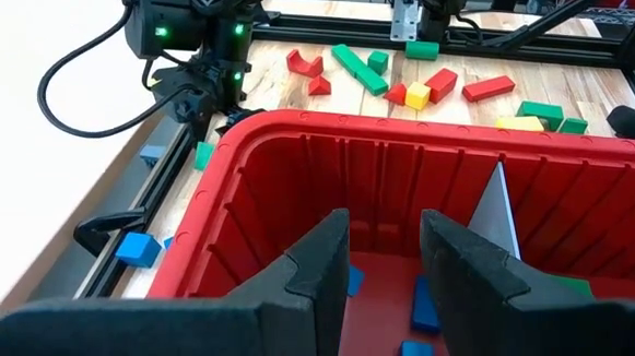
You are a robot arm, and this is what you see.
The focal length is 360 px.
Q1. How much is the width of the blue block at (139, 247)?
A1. Approx. 3.9 centimeters.

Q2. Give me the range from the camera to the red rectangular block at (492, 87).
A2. Approx. 60.6 centimeters.

